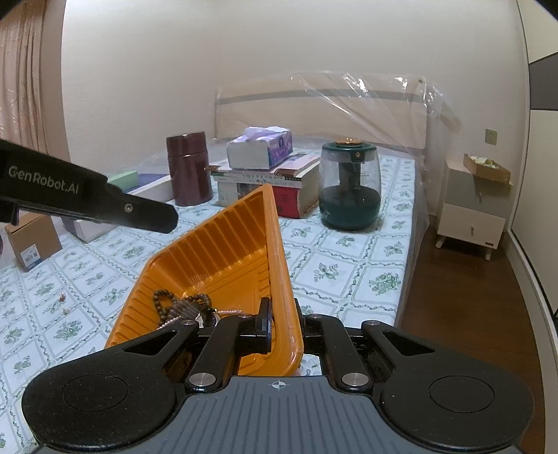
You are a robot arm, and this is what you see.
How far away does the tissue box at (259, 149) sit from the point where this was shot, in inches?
Approximately 19.2 in.
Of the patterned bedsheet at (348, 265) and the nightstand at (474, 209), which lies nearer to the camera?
It looks like the patterned bedsheet is nearer.
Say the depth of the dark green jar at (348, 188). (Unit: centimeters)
Roughly 44.2 cm.
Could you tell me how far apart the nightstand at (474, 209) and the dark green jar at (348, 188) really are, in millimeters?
Around 1107 mm, point to point.
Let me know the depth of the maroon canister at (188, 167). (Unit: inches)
24.1 in, roughly.
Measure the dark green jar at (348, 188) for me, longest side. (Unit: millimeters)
Around 163 mm, longest side.
